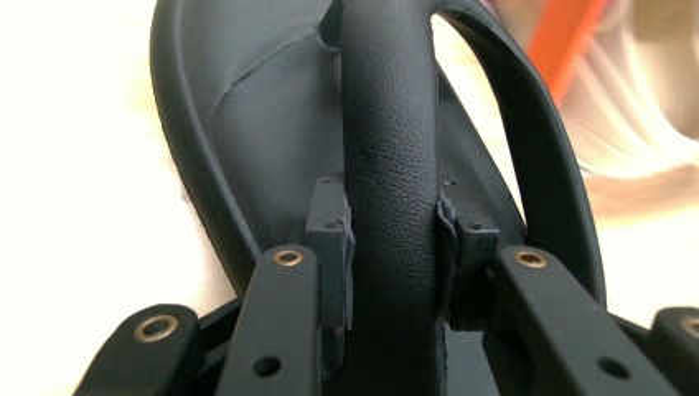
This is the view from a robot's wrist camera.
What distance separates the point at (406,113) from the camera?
Roughly 8.1 cm.
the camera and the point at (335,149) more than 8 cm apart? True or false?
true
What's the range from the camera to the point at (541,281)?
Its depth is about 6.3 cm.
